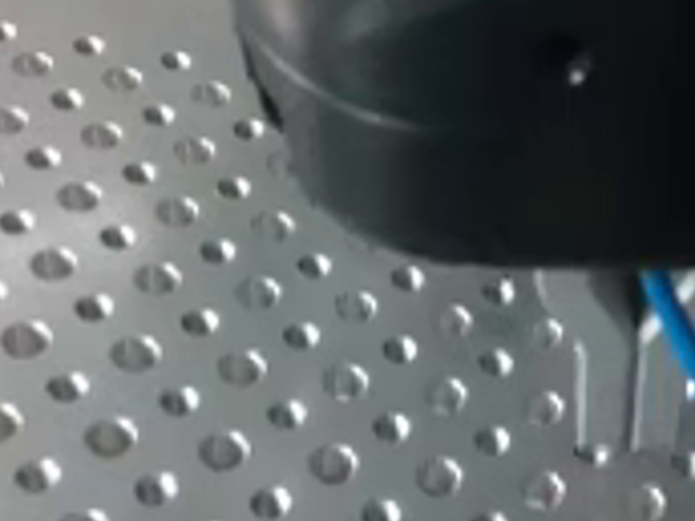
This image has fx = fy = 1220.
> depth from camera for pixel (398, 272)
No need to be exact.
0.27 m.
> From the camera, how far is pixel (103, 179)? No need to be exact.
0.28 m.
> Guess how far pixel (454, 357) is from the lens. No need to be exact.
0.25 m.
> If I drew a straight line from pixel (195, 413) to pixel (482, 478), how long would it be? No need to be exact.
0.06 m.
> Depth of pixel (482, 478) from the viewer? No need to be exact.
0.23 m.
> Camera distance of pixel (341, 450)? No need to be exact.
0.23 m.
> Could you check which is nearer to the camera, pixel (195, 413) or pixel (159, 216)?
Pixel (195, 413).
